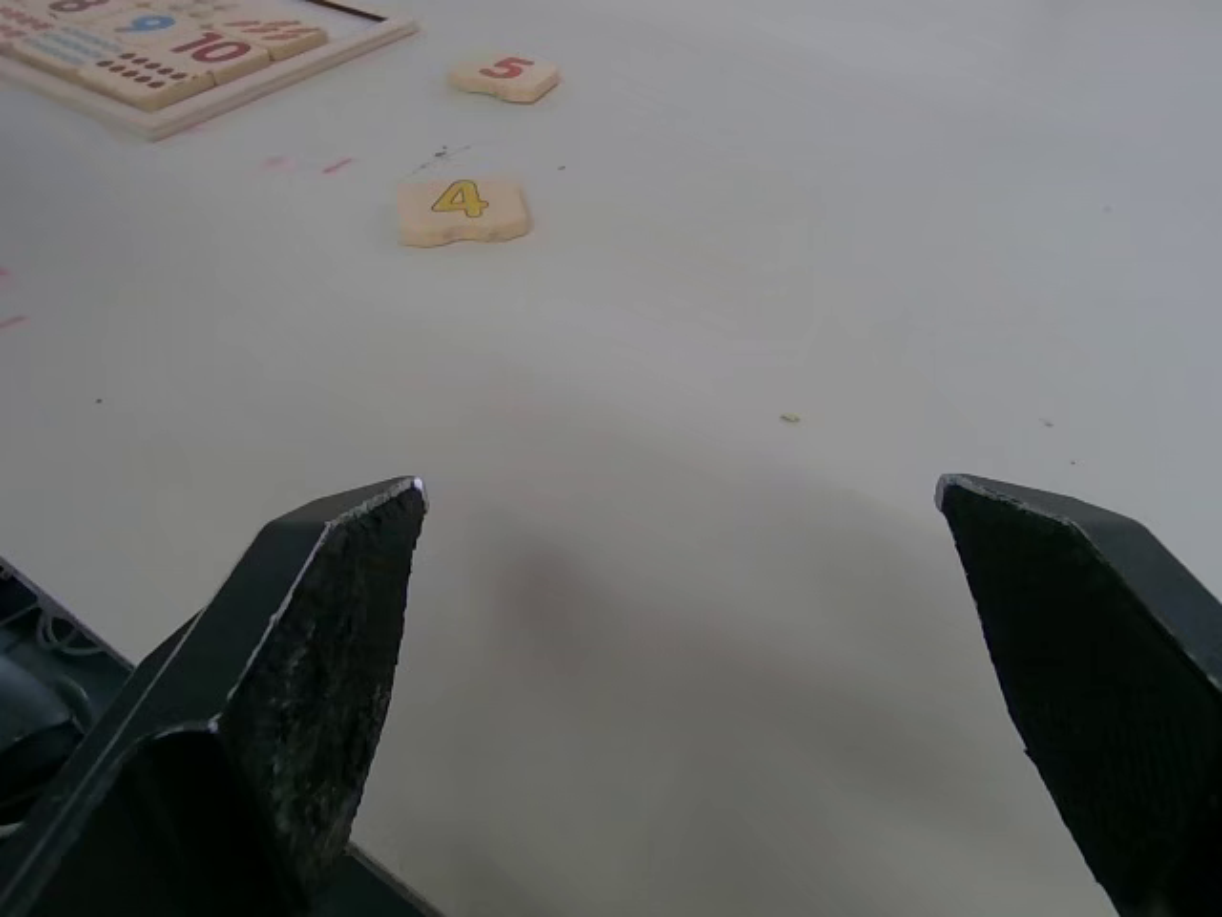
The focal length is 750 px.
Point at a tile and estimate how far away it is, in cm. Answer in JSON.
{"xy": [443, 211], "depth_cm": 20.8}
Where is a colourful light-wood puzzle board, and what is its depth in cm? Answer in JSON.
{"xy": [155, 67], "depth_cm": 25.4}
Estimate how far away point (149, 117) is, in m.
0.235
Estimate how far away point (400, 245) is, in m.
0.202
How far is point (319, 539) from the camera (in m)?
0.071
